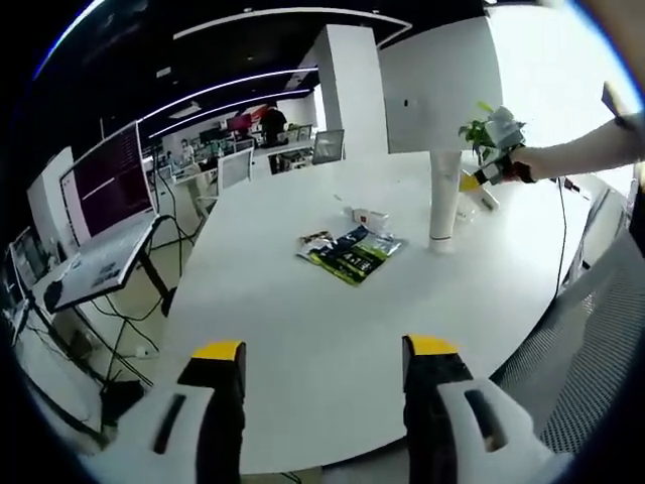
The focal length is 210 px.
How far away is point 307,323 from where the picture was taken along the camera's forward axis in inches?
10.70

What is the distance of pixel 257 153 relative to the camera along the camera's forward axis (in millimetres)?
2490

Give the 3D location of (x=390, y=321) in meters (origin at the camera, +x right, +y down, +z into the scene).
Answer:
(0.083, 0.103, 0.255)

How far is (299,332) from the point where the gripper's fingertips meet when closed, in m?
0.156

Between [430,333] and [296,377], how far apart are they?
6.68 inches

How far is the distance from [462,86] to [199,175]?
11.789 ft

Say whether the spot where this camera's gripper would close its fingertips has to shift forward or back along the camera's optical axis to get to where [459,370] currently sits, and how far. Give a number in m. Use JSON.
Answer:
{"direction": "back", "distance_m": 0.059}

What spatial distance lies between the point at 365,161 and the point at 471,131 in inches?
24.50

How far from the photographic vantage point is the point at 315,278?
1.143ft

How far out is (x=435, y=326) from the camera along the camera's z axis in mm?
231

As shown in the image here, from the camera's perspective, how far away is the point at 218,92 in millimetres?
3921

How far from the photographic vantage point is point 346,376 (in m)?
0.199

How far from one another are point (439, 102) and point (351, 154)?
162.7cm

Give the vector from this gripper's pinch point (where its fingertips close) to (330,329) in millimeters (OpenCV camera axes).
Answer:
(7, 62, 134)

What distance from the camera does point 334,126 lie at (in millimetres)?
2834

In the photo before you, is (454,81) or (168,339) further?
(454,81)

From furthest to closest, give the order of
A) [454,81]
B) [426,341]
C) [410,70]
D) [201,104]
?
[201,104], [410,70], [454,81], [426,341]

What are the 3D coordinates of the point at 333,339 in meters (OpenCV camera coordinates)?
(0.008, 0.121, 0.245)

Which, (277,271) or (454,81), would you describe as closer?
(277,271)

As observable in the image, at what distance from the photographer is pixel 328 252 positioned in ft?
1.304

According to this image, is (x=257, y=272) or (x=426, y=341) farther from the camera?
(x=257, y=272)

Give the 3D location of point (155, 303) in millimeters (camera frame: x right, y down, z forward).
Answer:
(-1576, 563, 1433)

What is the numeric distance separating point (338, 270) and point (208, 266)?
293 millimetres

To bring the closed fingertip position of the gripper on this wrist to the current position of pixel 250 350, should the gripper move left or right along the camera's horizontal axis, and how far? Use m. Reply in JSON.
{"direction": "left", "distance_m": 0.097}

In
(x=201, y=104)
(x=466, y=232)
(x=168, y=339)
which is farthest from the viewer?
(x=201, y=104)

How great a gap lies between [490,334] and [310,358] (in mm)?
234

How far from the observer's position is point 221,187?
1.565 metres
